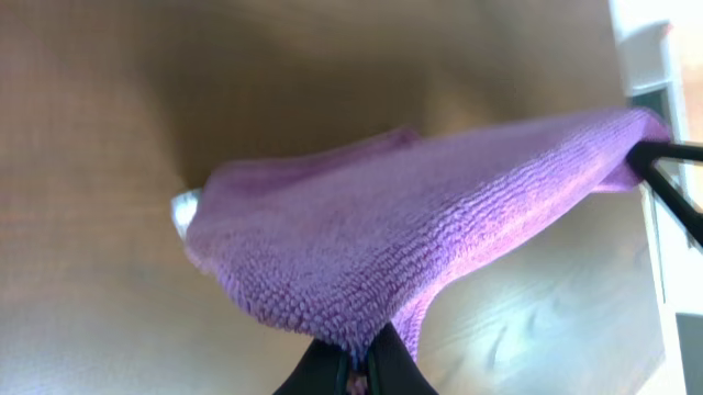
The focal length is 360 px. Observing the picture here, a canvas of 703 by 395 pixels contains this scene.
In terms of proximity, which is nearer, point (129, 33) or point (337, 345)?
point (337, 345)

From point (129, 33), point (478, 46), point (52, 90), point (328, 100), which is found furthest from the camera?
point (478, 46)

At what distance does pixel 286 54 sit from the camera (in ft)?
1.047

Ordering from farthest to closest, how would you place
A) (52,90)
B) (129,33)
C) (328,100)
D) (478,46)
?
(478,46)
(328,100)
(129,33)
(52,90)

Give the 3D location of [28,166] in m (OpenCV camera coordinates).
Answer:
(-0.204, -0.020, 0.221)

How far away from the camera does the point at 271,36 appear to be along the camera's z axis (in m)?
0.313

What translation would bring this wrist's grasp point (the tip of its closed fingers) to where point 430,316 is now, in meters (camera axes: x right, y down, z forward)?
(0.086, 0.098, 0.300)

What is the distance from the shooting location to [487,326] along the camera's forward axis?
445 mm

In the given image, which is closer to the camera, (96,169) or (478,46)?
(96,169)

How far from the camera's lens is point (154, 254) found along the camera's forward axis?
0.837 feet

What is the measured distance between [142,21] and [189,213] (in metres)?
0.145

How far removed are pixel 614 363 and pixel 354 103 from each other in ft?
2.157

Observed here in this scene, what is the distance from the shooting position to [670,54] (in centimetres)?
89.1

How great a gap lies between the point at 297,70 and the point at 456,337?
0.340 metres

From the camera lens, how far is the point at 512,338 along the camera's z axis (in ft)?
1.546

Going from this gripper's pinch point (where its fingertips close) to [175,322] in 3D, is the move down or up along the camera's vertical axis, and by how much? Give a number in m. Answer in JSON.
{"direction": "down", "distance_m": 0.057}

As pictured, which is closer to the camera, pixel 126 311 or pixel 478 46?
pixel 126 311

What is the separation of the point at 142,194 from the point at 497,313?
42.1 centimetres

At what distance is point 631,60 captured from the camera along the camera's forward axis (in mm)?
822

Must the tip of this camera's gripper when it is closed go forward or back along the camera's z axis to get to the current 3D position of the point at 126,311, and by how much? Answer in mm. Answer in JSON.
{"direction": "forward", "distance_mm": 149}

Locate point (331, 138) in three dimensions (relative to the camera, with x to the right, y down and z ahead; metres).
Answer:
(-0.021, -0.056, 0.340)

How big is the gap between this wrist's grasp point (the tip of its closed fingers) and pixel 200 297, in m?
0.214

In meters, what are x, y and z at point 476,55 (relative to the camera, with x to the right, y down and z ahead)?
(0.160, -0.186, 0.463)

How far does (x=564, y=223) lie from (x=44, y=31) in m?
0.641

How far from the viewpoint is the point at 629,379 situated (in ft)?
2.134

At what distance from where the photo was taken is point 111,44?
0.248 m

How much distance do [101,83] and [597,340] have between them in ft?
2.466
